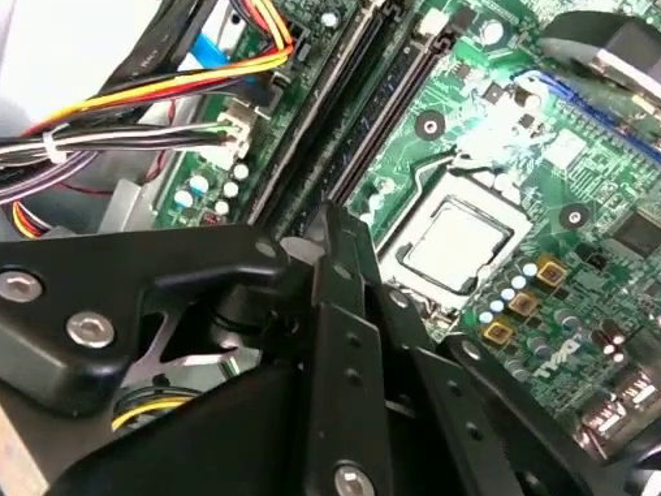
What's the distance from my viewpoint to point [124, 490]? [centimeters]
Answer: 5.6 cm
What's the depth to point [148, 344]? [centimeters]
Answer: 9.5 cm
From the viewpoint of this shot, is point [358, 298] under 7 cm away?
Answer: no
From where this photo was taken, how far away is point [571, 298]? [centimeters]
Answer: 24.4 cm
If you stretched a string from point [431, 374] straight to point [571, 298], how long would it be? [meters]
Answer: 0.174 m
